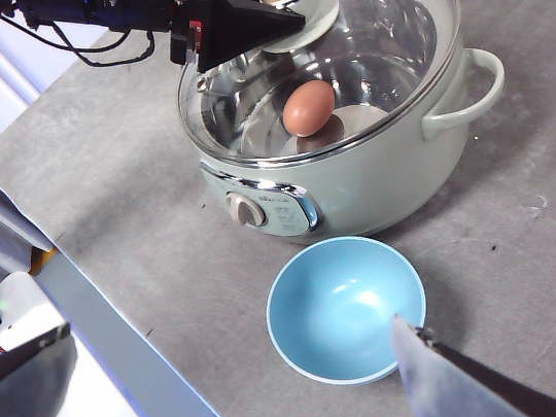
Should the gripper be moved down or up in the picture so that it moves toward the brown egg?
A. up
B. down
A
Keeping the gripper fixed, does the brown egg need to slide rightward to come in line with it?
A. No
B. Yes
A
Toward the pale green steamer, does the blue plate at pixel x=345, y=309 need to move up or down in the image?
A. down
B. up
B
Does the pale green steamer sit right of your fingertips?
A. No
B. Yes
B
